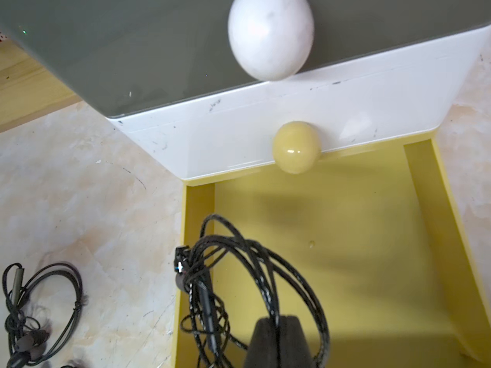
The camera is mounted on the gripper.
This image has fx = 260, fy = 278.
How far would I have to move to get from the pulled-out mustard plastic bottom tier seen at (362, 223) to the yellow knob seen at (297, 147) in a straight line?
117 millimetres

Exceeds 10 millimetres in width: the yellow knob?
yes

